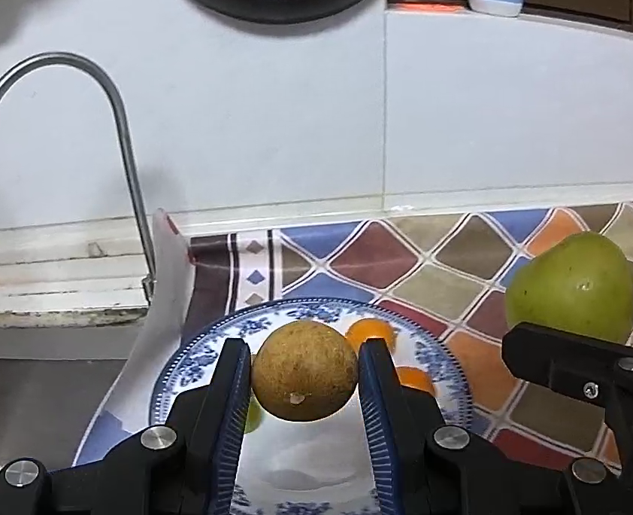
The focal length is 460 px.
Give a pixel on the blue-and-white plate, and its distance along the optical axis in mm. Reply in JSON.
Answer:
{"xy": [189, 370], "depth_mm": 325}

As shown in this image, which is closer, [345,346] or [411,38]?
[345,346]

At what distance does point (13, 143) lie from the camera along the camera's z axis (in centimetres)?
38.5

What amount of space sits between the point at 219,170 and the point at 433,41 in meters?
0.238

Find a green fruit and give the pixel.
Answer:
(253,419)

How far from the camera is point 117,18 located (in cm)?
34.2

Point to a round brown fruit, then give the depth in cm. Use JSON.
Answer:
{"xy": [304, 372], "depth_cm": 11.3}

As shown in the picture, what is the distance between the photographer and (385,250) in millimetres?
454

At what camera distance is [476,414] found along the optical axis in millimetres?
292

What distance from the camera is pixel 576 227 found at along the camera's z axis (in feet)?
1.515

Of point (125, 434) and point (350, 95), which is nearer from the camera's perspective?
point (125, 434)

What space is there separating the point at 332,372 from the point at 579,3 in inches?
22.16

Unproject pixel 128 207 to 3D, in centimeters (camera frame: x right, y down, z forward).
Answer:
(-18.9, -4.9, 43.7)

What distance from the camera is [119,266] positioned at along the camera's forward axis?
1.475 feet

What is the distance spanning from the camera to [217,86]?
1.275ft

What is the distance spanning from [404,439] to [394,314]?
0.970 feet

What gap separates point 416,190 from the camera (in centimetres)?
46.6

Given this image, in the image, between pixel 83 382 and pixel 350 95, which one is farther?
pixel 350 95

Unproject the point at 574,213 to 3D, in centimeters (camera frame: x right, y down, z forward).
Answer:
(29.1, -4.6, 46.1)

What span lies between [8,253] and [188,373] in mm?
288
